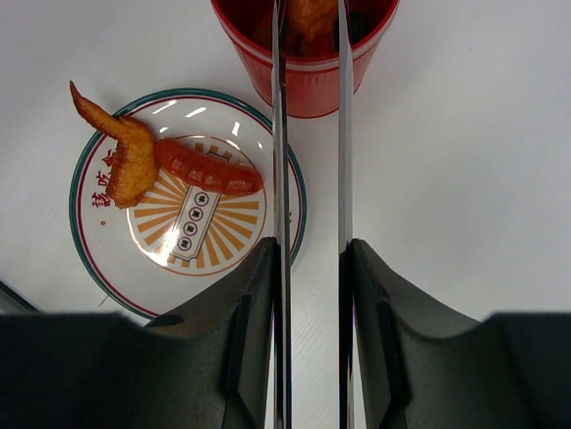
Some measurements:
For the patterned plate near (155, 252) to be centred across the width of the image, it must move to the right.
Toward the patterned plate near (155, 252), the red sausage near (201, 170) must move in the image in this vertical direction: down.
to line up with the gripper, the red sausage near (201, 170) should go in the frame to the right.
